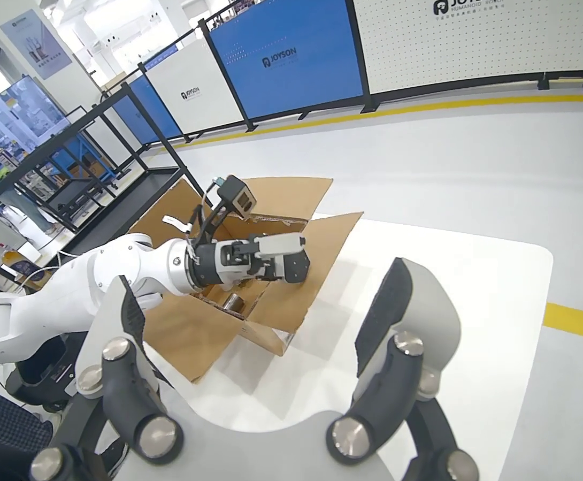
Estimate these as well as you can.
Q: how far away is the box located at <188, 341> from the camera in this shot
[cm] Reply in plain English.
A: Its depth is about 40.1 centimeters.
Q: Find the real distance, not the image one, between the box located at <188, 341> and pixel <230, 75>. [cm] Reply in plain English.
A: 320.0 centimeters or so.
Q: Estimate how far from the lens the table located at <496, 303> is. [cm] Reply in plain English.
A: Estimated at 44.3 centimeters.
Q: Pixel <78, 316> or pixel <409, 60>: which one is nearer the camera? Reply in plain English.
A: That's pixel <78, 316>.
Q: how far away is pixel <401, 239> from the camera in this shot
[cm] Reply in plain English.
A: Looks like 59.6 centimeters.
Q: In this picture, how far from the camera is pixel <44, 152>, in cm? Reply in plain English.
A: 71.2 centimeters or so.
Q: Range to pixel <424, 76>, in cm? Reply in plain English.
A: Pixel <424, 76> sits about 204.5 centimeters away.
